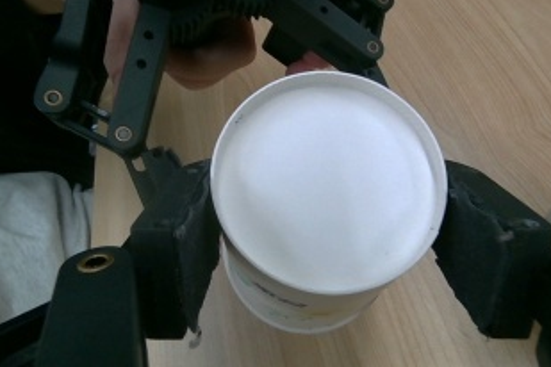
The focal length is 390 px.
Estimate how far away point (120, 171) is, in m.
0.301
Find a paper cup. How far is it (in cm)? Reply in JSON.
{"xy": [330, 180], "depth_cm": 8.6}
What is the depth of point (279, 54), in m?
0.189
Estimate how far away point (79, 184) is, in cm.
34.4
